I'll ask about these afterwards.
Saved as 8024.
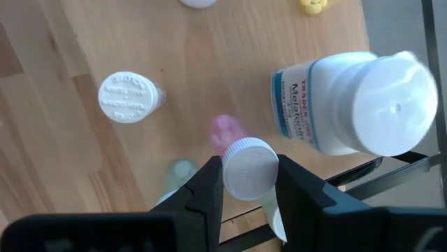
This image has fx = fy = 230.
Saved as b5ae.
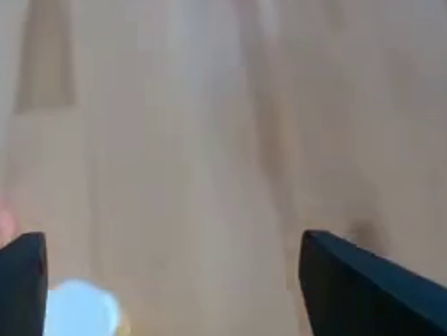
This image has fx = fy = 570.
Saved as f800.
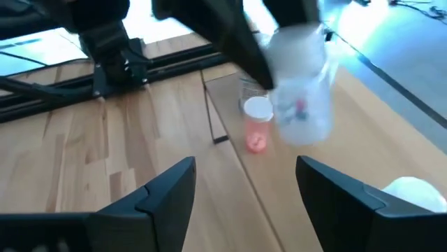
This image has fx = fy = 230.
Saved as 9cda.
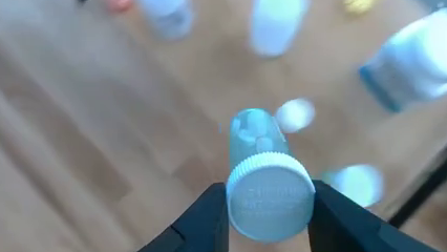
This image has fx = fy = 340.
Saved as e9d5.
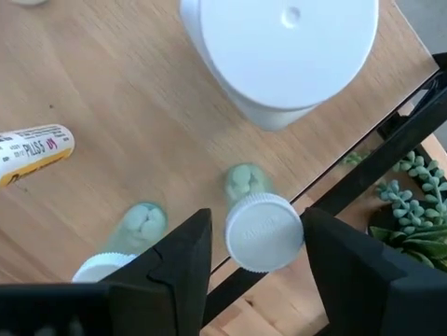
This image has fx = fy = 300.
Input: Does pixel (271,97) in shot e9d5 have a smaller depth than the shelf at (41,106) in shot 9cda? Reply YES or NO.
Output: YES
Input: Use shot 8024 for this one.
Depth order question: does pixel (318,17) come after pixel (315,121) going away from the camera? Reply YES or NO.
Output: YES
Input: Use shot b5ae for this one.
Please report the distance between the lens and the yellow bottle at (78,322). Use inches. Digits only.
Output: 7.2
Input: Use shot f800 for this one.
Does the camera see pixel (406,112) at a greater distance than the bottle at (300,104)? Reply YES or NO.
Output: YES
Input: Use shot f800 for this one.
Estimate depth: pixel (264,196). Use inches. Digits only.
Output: 8.4
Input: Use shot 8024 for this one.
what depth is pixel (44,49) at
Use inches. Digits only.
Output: 10.1
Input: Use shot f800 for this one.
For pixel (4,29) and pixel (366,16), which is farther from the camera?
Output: pixel (366,16)
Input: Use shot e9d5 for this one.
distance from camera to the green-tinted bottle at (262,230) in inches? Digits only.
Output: 3.9
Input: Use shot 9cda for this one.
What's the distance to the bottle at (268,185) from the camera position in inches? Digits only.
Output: 3.6
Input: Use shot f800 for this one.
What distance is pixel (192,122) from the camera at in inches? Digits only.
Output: 18.2
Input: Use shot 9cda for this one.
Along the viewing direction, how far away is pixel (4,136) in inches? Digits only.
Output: 16.5
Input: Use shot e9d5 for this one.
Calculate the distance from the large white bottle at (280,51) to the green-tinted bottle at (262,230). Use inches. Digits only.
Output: 2.2
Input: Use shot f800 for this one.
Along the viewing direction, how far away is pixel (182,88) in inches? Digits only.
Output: 20.8
